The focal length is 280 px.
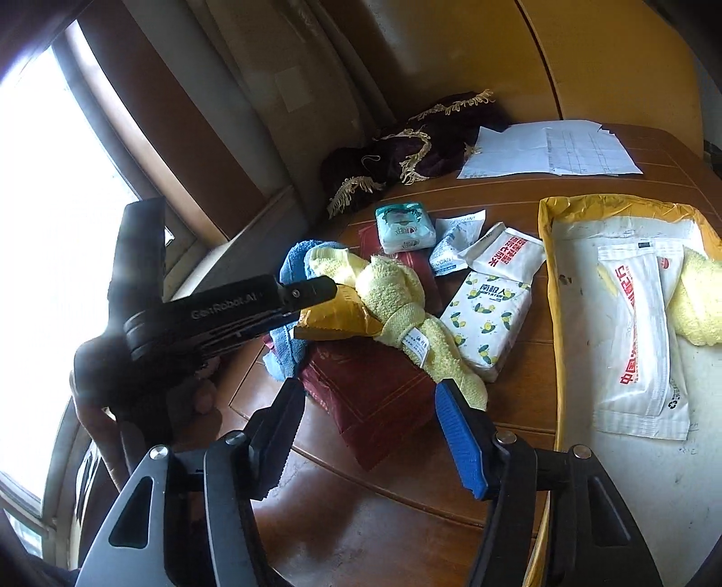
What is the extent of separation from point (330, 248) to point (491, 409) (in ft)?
0.708

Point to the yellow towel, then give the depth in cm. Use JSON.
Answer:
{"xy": [397, 307], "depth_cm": 19.7}

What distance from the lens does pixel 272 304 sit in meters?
0.126

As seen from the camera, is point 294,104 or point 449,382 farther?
point 294,104

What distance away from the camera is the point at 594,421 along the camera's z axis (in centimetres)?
11.4

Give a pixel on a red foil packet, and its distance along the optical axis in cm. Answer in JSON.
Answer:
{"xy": [375, 398], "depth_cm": 16.6}

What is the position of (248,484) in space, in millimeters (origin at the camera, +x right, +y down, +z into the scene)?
(-34, 49, 62)

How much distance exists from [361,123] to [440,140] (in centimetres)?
20.0

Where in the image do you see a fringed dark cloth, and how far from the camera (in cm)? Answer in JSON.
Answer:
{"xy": [406, 145], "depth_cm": 41.3}

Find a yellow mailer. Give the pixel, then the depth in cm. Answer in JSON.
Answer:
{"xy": [340, 314], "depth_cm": 20.1}

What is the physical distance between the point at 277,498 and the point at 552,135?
631 millimetres

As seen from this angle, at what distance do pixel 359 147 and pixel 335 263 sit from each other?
38.5 centimetres

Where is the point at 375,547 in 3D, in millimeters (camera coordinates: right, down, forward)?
(5, 149, 128)

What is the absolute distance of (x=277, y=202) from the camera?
427 mm

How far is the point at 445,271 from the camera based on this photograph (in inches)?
9.52

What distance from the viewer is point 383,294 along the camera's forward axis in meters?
0.202

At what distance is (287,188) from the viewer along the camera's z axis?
44.3 cm

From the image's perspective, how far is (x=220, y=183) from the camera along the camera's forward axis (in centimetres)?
35.7

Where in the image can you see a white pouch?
(641,339)

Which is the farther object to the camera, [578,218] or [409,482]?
[578,218]

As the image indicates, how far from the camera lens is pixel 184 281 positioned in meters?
0.399

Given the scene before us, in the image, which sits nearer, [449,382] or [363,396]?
[449,382]
